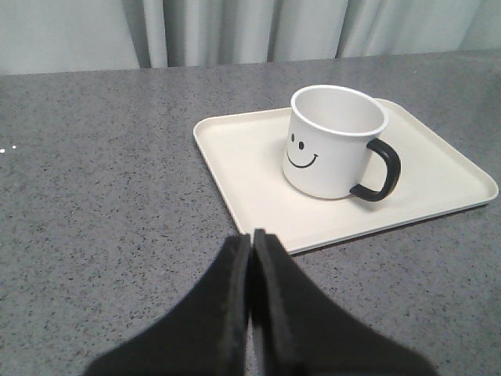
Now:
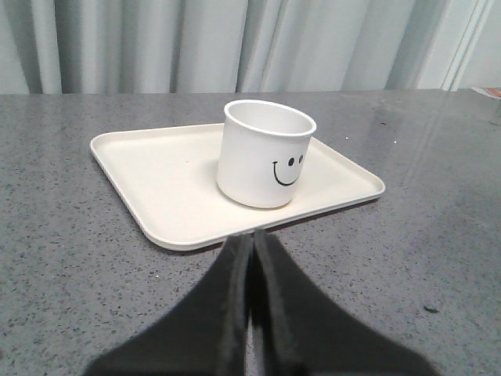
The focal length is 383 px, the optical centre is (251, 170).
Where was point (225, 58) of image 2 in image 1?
[326, 22]
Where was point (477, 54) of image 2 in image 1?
out of view
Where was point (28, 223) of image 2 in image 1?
[143, 214]
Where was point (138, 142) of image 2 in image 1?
[235, 125]
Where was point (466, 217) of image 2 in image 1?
out of view
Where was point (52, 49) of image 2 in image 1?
[159, 25]
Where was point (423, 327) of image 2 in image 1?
out of view
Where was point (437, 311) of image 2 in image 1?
out of view
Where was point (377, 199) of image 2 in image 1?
[487, 204]
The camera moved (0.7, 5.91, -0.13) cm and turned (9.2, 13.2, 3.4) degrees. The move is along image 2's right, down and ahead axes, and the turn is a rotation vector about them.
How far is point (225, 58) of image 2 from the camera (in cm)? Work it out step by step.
Same point in image 1: (326, 22)
Lens distortion: small
Corrected for the turn = (326, 22) rotated by (-9.2, -13.2, -3.4) degrees = (229, 90)
Disparity in y = 90 - 58 = 32 px
Pixels from centre = 90 - 170 = -80 px
Depth = (focal length * move down - pixels from centre * move ahead) / disparity = (383 * 5.91 - (-80) * (-0.13)) / 32 = (2263.53 - 10.4) / 32 = 2253.13 / 32 = 70.4 cm
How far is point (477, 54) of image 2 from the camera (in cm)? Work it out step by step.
Same point in image 1: out of view, so can't triangulate
Estimated depth: about 111.9 cm
